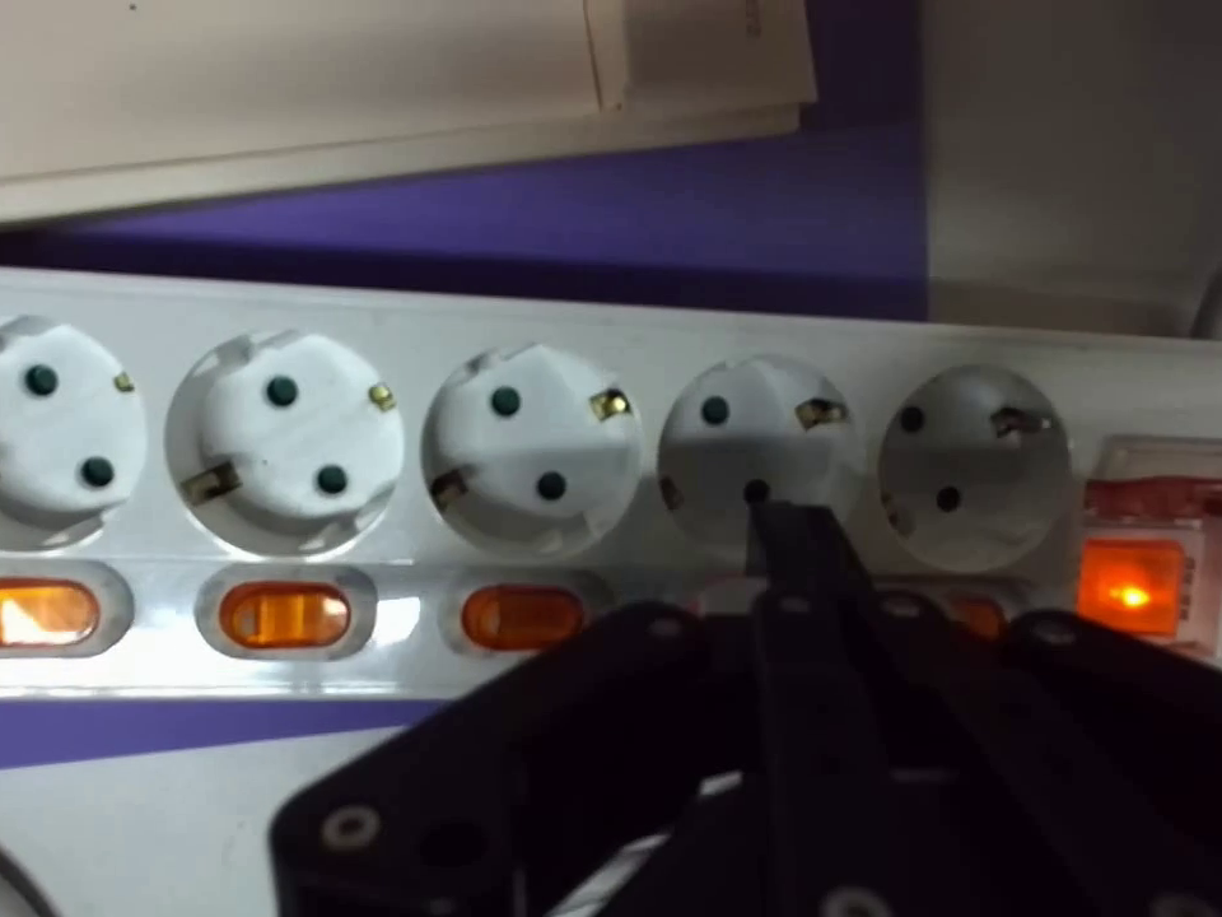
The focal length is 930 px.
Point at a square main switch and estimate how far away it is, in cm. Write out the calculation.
Location: (1133, 590)
Opposite edges: (1078, 580), (1188, 591)
Apparent size = √((1188 − 1078)² + (591 − 580)²) = 111 px
Actual size ≈ 2.3 cm
Distance = focal length × actual size / apparent size = 930 × 2.3 / 111 = 19.3 cm
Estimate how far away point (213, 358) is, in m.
0.160
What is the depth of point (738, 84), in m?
0.175
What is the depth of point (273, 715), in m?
0.202
